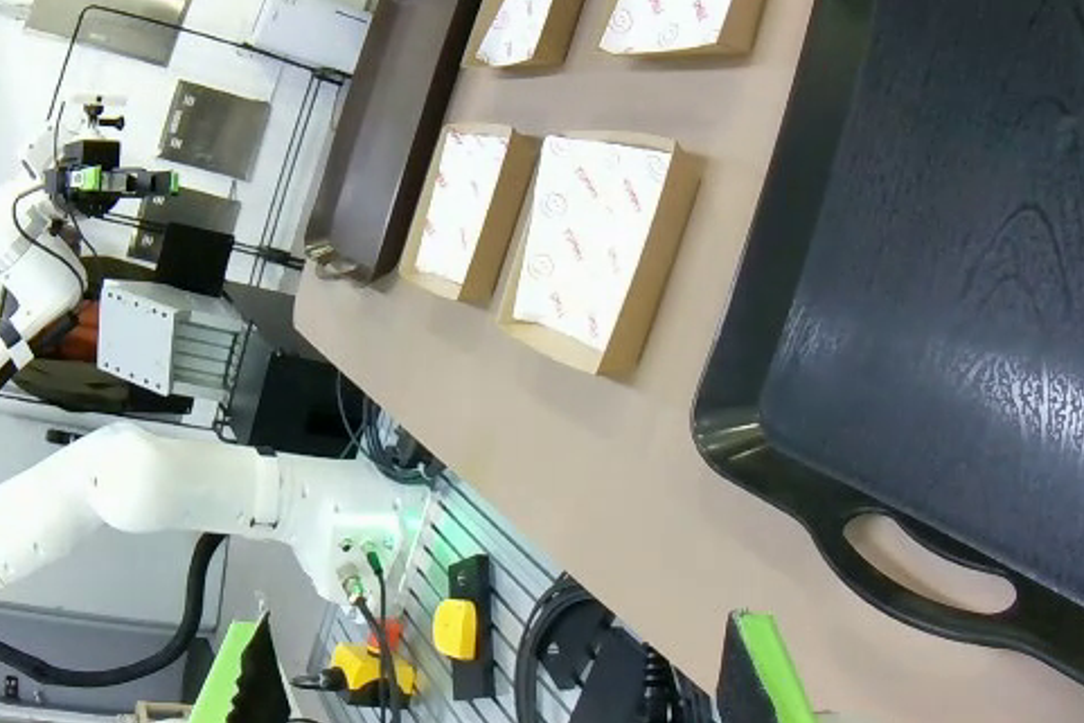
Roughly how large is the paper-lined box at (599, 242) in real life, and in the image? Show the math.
Actual span ≈ 15.6 cm
Opposite edges: (567, 364), (628, 133)
Apparent span = √((628 − 567)² + (364 − 133)²) = 239 px
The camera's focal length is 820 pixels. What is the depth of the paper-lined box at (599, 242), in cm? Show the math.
Distance from the camera = focal length × actual span ÷ apparent span = 820 × 15.6 ÷ 239 = 53.5 cm
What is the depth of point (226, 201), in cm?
400.0
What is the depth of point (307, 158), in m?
4.130
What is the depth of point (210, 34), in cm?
360.7
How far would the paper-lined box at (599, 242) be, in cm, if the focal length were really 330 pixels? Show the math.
Distance from the camera = focal length × actual span ÷ apparent span = 330 × 15.6 ÷ 239 = 21.5 cm
